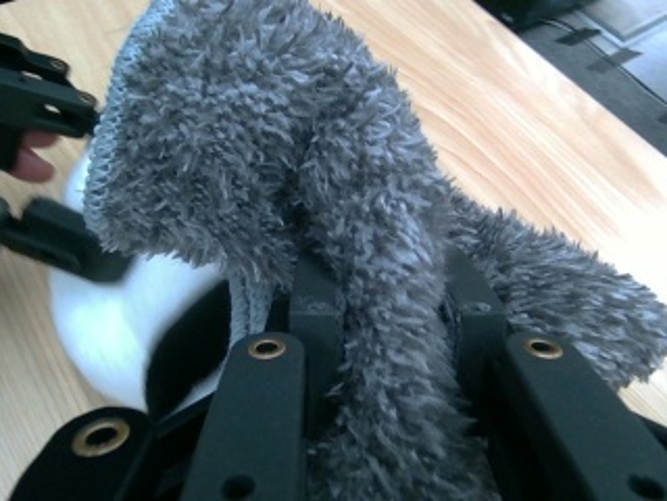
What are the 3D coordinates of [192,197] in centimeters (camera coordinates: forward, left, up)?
(8.6, 2.7, 1.0)

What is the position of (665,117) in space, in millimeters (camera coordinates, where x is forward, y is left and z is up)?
(1261, -945, 376)

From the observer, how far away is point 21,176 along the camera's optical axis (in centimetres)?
20.8

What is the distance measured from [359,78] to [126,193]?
0.05 meters

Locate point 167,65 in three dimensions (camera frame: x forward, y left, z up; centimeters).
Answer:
(8.5, 3.1, 3.5)

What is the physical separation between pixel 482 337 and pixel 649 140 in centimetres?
145.2

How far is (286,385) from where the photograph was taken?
0.06 m

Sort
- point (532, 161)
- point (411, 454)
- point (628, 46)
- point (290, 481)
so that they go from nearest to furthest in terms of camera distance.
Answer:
point (290, 481), point (411, 454), point (532, 161), point (628, 46)

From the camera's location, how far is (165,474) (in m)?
0.06

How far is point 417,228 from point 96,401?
20.9cm

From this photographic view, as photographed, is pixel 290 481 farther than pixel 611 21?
No

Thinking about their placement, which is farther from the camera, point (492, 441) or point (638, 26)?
point (638, 26)

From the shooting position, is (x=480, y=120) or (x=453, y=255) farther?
(x=480, y=120)

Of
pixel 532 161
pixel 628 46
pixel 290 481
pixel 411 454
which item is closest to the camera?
pixel 290 481

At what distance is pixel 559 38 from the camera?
1397mm

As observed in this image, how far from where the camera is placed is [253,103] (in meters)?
0.08

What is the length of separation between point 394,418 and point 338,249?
0.03m

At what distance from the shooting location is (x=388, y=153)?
0.08 metres

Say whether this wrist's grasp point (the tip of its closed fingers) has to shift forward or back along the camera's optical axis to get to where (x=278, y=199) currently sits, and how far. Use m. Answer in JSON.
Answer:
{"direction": "back", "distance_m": 0.023}

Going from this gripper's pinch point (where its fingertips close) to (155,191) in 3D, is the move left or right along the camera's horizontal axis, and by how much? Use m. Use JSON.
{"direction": "left", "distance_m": 0.044}

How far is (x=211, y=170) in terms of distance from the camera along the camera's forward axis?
0.09 meters

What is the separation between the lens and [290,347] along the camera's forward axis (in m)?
0.07

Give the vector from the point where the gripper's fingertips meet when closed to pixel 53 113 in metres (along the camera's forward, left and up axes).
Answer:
(0.080, 0.129, 0.064)

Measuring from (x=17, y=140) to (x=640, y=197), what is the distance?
1.206ft

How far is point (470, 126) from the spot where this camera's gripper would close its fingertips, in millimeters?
255

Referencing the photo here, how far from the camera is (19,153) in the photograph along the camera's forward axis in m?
0.20
